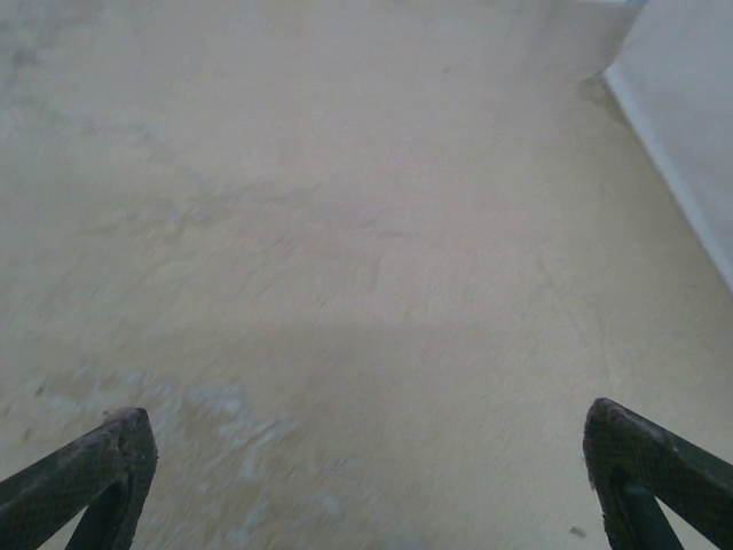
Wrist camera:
Q1. How far back from the lens is point (546,323), in centimetres?
A1. 20.0 cm

Q2. For the log: distance between point (404,160) and point (723,128), in centimetres?
A2. 17.0 cm

Q3. Tell me: point (441,16) or point (723,128), which is nearer the camera?
A3. Point (723,128)

